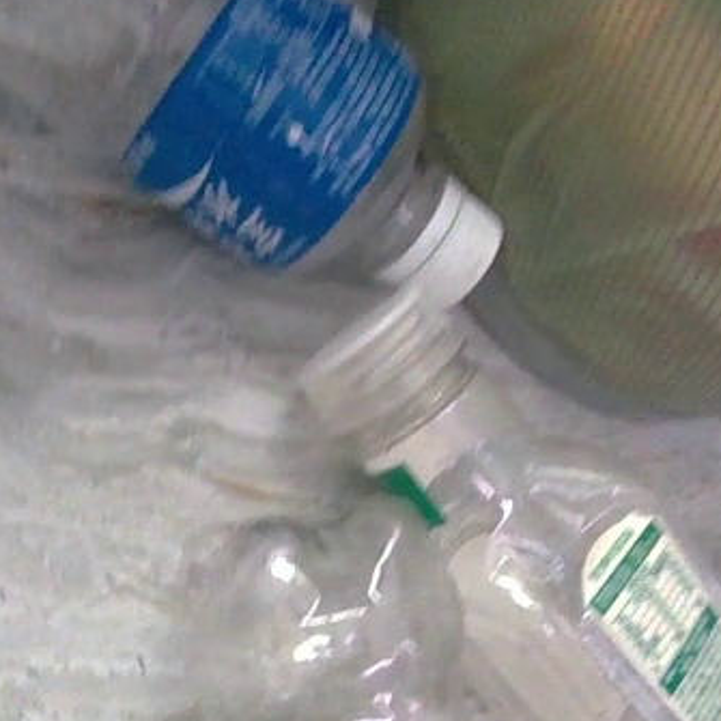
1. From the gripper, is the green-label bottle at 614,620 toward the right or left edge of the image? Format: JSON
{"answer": "right"}
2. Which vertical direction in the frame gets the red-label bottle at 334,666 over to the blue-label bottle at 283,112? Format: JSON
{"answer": "up"}
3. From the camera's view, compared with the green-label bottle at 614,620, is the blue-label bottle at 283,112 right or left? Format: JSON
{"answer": "left"}
